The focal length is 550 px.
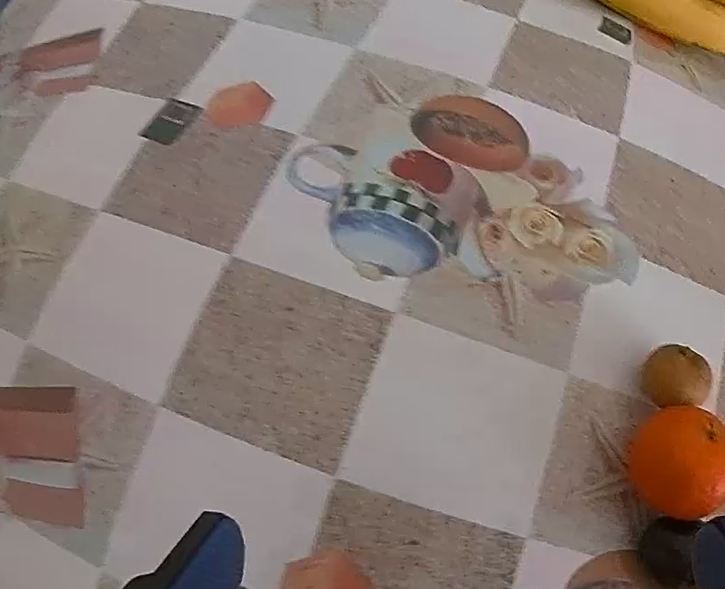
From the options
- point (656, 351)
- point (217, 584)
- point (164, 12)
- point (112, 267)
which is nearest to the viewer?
point (217, 584)

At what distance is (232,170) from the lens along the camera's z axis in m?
0.22

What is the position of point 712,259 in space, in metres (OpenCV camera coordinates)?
(0.155, -0.019, 0.210)

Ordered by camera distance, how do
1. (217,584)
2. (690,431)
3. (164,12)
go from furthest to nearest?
(164,12), (690,431), (217,584)

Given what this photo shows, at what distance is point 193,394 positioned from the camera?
18.3 cm

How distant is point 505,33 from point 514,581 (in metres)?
0.26

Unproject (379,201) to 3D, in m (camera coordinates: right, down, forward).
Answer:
(0.006, -0.037, 0.215)

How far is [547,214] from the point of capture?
216 millimetres

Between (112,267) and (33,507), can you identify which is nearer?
(33,507)

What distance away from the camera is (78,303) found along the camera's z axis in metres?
0.20

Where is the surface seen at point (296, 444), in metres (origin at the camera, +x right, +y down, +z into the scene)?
(-0.023, 0.049, 0.176)

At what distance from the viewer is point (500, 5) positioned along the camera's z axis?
27.2cm

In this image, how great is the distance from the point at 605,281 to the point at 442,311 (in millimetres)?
69

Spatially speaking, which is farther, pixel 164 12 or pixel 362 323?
pixel 164 12

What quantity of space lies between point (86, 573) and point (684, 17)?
0.40m

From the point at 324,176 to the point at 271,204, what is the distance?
2.5 cm

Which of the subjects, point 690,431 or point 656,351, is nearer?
point 690,431

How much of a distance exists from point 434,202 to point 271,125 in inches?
3.16

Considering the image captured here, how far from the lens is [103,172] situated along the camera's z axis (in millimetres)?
222

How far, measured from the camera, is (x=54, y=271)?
0.20 m

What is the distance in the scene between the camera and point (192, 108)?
0.774ft

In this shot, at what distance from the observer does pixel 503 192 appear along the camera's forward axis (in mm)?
219

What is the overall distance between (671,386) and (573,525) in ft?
0.20
